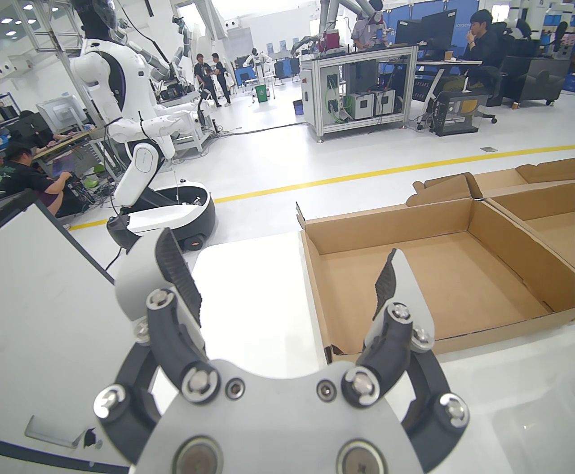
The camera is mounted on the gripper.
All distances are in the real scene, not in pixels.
Calculate the distance from point 397,22 to point 333,24. Round it. Reply in plain English.
Answer:
The actual distance between point 397,22 and point 333,24 is close to 90 cm.
What's the z-distance of point 333,24 from the camera? Round it. Reply in plain English.
Answer:
The estimated depth of point 333,24 from the camera is 242 cm.
Ranking point 61,70 and point 410,32 by distance from the camera, which comes out farther? Reply in plain English.
Answer:
Between point 61,70 and point 410,32, the object deeper in the scene is point 61,70.
how far is point 473,122 from point 170,66 in real life
Round it. Reply in plain English.
Answer:
Measured point to point, point 170,66 and point 473,122 are 410 cm apart.
Depth to point 154,249, please. Round it. Reply in plain English.
Answer:
Point 154,249 has a depth from the camera of 9 cm.
Which has the larger distance to the camera, point 170,66 or point 473,122? Reply in plain English.
Answer:
Comparing point 170,66 with point 473,122, the object at greater depth is point 170,66.
Need depth of point 397,22 from the camera. Round it. Reply in plain English.
Answer:
The scene depth at point 397,22 is 252 cm.
